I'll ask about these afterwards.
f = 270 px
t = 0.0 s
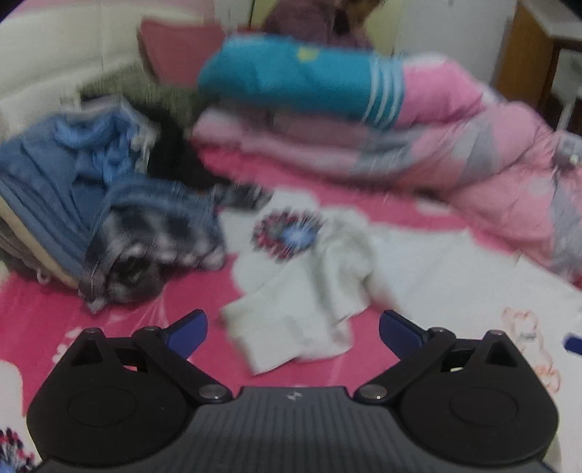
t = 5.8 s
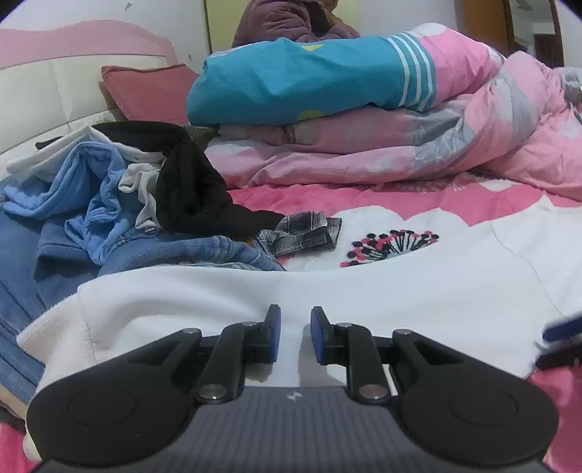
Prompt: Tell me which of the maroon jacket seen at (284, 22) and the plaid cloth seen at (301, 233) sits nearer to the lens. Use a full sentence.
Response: In the comparison between the maroon jacket seen at (284, 22) and the plaid cloth seen at (301, 233), the closer to the camera is the plaid cloth.

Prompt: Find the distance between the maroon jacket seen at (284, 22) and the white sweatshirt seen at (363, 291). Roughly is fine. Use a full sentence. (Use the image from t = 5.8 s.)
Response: The estimated distance from the white sweatshirt seen at (363, 291) to the maroon jacket seen at (284, 22) is 71 cm.

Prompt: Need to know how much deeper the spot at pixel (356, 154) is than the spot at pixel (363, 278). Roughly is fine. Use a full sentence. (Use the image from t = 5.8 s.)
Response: From the viewpoint, the spot at pixel (356, 154) is farther than the spot at pixel (363, 278) by approximately 20 cm.

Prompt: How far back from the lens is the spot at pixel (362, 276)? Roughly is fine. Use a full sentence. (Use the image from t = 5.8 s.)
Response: The spot at pixel (362, 276) is at a depth of 20 cm.

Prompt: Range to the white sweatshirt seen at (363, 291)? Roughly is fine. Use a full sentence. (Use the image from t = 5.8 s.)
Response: Looking through the camera, the white sweatshirt seen at (363, 291) is about 19 cm away.

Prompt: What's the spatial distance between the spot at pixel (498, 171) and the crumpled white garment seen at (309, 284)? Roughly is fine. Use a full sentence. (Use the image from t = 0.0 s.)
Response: In the real scene, the spot at pixel (498, 171) and the crumpled white garment seen at (309, 284) are separated by 58 cm, point to point.

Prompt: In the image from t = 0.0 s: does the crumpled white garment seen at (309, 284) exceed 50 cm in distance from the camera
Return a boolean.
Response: false

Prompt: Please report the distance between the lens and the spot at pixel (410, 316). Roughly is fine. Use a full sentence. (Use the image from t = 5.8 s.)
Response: The camera's distance to the spot at pixel (410, 316) comes out to 18 cm.

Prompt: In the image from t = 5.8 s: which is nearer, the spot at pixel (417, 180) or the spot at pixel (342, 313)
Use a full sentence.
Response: From the camera's viewpoint, the closer of the spot at pixel (417, 180) and the spot at pixel (342, 313) is the spot at pixel (342, 313).

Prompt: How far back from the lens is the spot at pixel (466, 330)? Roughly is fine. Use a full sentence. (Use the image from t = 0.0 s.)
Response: The image puts the spot at pixel (466, 330) at a depth of 30 cm.

